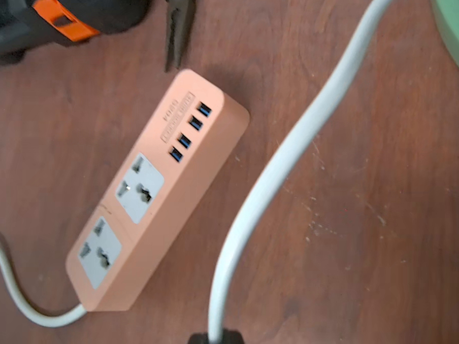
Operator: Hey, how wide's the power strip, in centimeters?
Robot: Approximately 5.7 centimetres.
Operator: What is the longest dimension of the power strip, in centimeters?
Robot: 15.7 centimetres end to end.
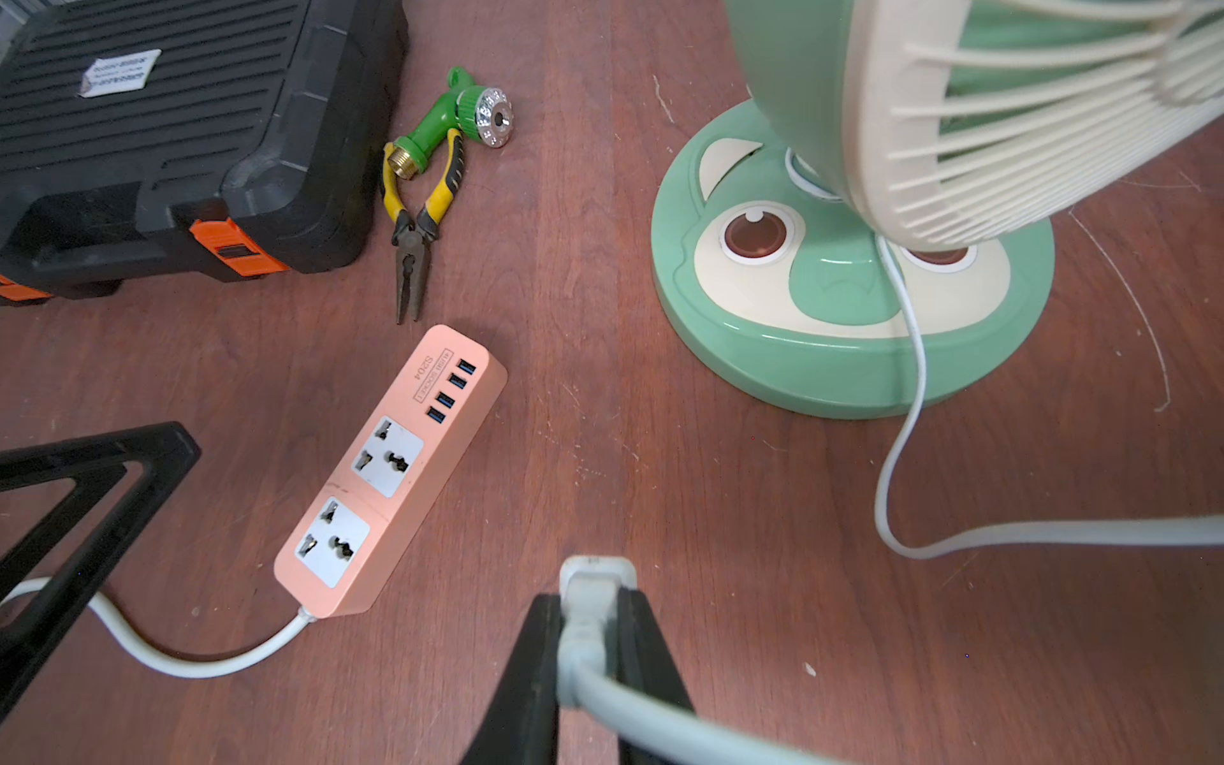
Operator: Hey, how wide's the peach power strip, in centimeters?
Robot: Approximately 5.9 centimetres.
